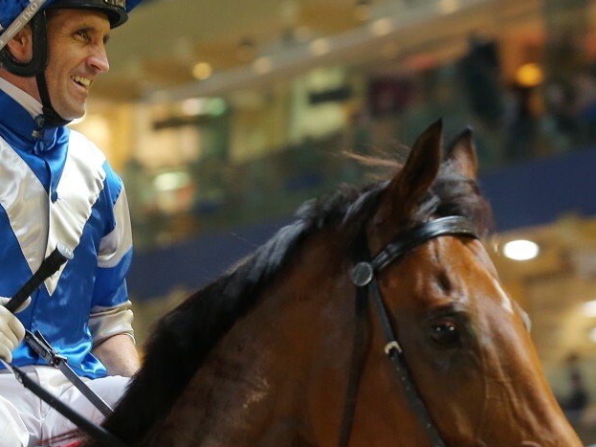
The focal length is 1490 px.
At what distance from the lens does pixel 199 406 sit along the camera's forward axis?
228cm

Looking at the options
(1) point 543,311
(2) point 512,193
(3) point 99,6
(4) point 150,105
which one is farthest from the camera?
(4) point 150,105

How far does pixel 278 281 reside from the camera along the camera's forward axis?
2254mm

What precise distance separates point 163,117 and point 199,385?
61.4 ft

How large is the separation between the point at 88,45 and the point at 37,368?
571 mm

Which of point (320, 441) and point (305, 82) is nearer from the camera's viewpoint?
point (320, 441)

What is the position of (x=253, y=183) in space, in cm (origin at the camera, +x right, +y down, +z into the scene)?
(-46, -42, 1575)

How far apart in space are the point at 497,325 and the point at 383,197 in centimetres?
26

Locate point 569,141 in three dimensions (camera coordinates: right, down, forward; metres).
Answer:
(2.37, -0.72, 13.28)

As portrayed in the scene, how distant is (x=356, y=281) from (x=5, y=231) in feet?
2.34

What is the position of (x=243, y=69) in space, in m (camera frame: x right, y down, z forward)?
(-0.73, -2.05, 19.90)

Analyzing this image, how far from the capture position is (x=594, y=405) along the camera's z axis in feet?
40.9

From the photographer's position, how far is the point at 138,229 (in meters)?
17.6

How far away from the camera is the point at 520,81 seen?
13.8 metres

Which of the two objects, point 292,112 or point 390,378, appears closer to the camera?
point 390,378

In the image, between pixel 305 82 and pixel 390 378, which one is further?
pixel 305 82

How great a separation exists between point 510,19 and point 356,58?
244 cm

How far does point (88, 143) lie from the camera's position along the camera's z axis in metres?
2.81

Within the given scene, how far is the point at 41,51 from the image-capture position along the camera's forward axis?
2.54m

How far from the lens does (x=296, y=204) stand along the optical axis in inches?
582

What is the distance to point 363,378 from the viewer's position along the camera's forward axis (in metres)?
2.09

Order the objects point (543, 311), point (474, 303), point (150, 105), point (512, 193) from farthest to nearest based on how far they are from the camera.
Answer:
point (150, 105) → point (543, 311) → point (512, 193) → point (474, 303)

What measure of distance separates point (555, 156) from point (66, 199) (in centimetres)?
1120
